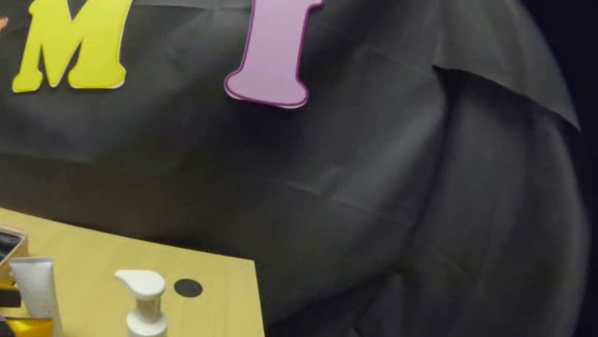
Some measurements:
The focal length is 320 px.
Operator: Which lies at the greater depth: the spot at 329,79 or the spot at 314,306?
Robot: the spot at 314,306
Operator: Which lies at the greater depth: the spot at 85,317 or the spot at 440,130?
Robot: the spot at 440,130
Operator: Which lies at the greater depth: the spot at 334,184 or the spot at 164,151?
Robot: the spot at 334,184
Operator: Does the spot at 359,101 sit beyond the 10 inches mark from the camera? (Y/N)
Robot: Y
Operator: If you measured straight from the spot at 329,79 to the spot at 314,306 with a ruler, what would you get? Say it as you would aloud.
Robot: twenty-six inches
